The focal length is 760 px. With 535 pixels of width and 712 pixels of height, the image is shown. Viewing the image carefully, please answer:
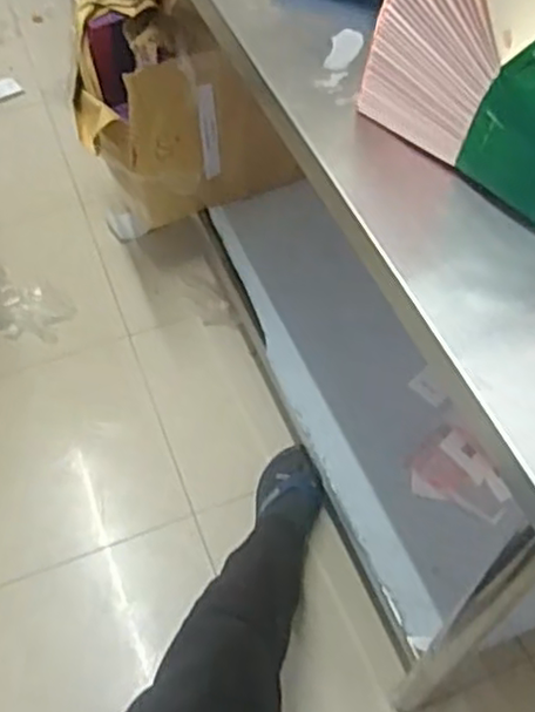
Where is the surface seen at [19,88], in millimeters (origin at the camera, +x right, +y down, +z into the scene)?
(-645, -697, 1896)

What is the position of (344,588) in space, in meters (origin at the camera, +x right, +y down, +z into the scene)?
(0.118, 0.362, 1.250)

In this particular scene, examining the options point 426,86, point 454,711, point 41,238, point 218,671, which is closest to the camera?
point 426,86

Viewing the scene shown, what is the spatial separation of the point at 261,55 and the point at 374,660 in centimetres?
91.2

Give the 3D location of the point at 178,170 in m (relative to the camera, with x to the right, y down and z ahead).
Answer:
(-0.160, -0.334, 1.330)

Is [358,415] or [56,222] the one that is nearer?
[358,415]

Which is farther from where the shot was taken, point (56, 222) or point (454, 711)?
point (56, 222)

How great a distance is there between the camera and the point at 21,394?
1.444 m

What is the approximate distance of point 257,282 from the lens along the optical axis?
4.591 ft

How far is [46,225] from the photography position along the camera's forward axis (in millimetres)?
1667

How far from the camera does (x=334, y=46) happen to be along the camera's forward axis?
0.729 metres

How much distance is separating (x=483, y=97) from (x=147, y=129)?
0.801 m

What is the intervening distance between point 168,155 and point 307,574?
740 millimetres

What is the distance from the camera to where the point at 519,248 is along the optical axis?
598 millimetres

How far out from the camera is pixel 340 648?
121.2cm

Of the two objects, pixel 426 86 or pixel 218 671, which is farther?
pixel 218 671

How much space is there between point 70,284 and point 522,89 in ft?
3.933

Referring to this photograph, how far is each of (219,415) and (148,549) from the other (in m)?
0.266

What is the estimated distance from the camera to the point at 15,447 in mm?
1386

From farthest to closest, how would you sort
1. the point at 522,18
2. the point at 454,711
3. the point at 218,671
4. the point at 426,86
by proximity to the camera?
the point at 454,711
the point at 218,671
the point at 426,86
the point at 522,18

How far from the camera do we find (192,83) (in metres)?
1.208

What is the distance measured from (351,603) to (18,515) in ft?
1.887

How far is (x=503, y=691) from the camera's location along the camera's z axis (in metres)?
1.203
